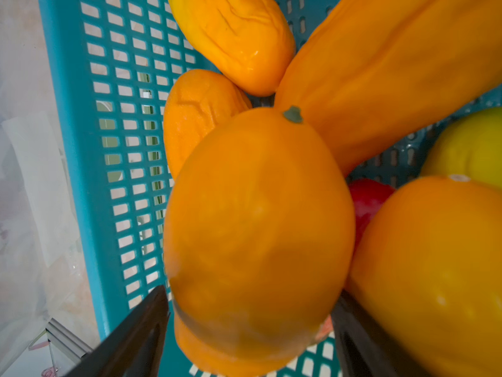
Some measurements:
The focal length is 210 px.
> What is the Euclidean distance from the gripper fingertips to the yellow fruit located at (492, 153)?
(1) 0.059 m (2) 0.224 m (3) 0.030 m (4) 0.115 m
4
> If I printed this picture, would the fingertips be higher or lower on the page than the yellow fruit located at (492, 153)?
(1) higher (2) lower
2
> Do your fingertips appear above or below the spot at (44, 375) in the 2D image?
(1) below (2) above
2
